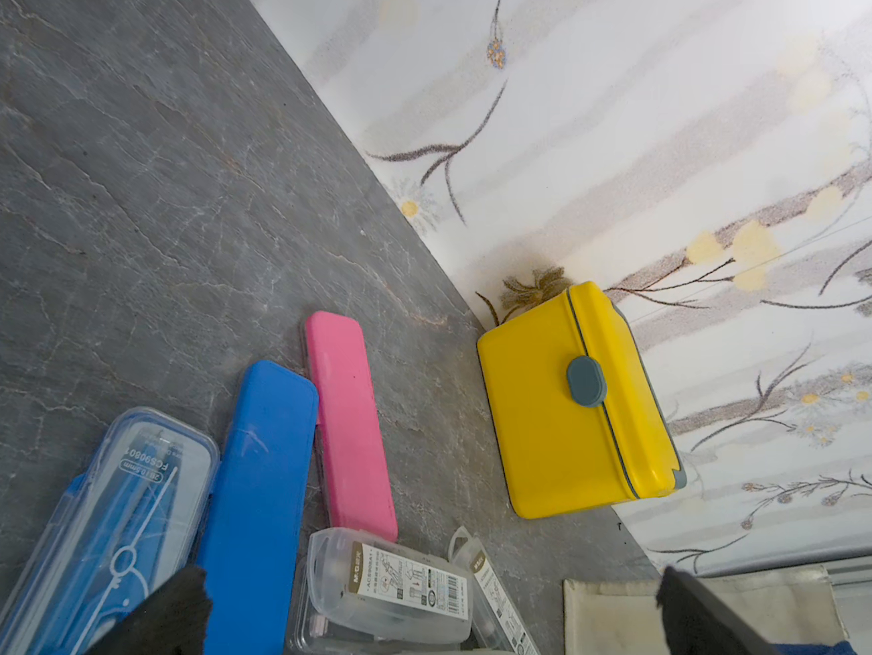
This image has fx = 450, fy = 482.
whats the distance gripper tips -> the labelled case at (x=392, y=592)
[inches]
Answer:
Estimated at 7.1in.
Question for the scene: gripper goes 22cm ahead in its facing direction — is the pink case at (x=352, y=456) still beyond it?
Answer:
No.
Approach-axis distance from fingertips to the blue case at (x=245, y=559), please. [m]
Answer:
Roughly 0.085m ahead of the tips.
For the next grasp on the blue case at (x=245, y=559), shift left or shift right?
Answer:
Confirmed: left.
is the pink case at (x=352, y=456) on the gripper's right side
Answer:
No.
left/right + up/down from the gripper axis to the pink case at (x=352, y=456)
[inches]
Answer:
It's 2.1in to the left and 4.5in down in the gripper's frame.
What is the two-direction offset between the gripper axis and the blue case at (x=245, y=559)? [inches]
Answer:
In the gripper frame, pointing the fingers straight at the blue case at (x=245, y=559) calls for a shift of 3.6in to the left and 4.0in down.
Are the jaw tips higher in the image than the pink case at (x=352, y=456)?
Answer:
No.
